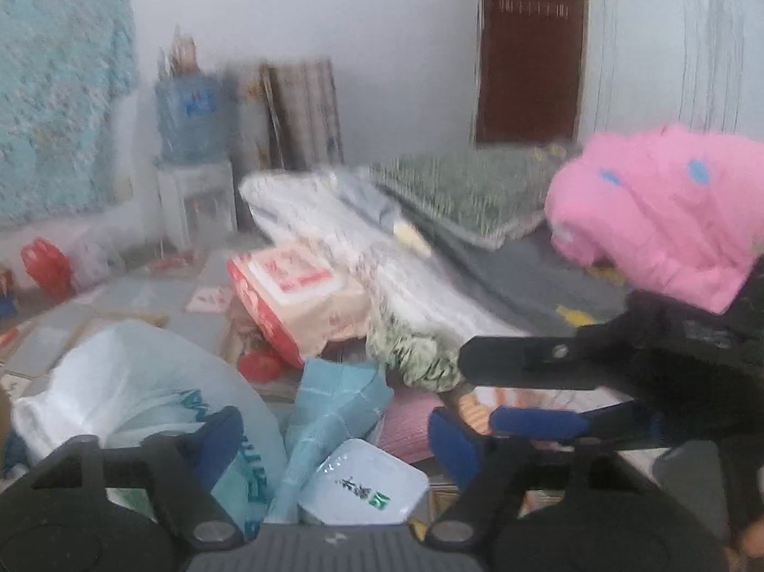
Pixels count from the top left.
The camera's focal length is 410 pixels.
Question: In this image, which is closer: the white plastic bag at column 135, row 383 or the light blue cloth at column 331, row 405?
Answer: Looks like the white plastic bag.

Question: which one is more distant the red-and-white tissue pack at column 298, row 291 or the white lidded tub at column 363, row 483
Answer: The farther one is the red-and-white tissue pack.

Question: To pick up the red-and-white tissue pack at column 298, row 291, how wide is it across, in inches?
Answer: I'd put it at 4.3 in.

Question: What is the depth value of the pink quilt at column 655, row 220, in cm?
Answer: Its depth is about 45.9 cm.

